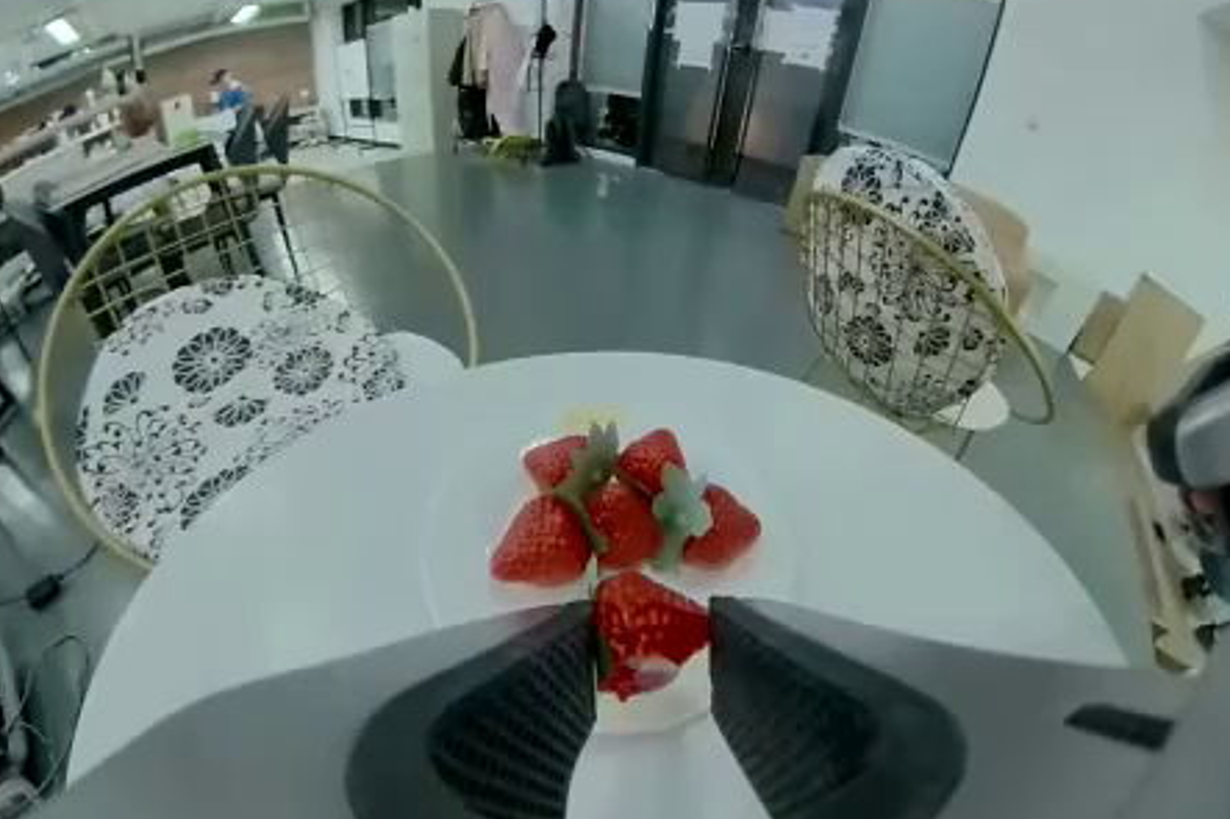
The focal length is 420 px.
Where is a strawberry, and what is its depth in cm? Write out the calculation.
Location: (731, 534)
Edge pixels: (711, 568), (737, 497)
Span in the image = sqrt((737 - 711)^2 + (568 - 497)^2) = 76 px
Physical span ≈ 3.0 cm
Depth = focal length * physical span / span in the image = 420 * 3.0 / 76 = 16.6 cm
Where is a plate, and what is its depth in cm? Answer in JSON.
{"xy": [484, 490], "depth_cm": 17.9}
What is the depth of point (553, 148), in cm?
332.5
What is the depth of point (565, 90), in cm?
311.6
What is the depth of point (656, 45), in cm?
295.6
